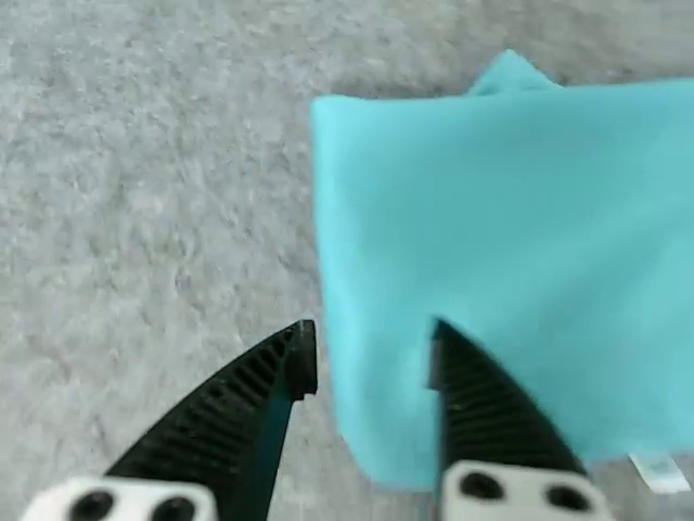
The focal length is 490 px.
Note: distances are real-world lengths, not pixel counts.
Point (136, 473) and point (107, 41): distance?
0.152 meters
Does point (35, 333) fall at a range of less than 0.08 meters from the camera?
no
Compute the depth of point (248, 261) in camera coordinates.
0.183 meters
